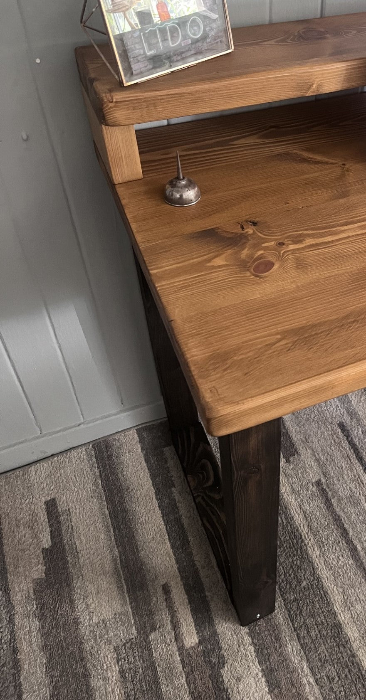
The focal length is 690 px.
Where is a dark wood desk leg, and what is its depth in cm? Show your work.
Location: (188, 435)
Edges: (135, 258), (230, 586)
Apparent size = √((230 - 135)² + (586 - 258)²) = 341 px
Physical size ≈ 80.0 cm
Distance = focal length · physical size / apparent size = 690 · 80.0 / 341 = 161.9 cm
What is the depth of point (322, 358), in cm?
93.5
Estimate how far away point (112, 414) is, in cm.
182.1
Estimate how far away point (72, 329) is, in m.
1.589
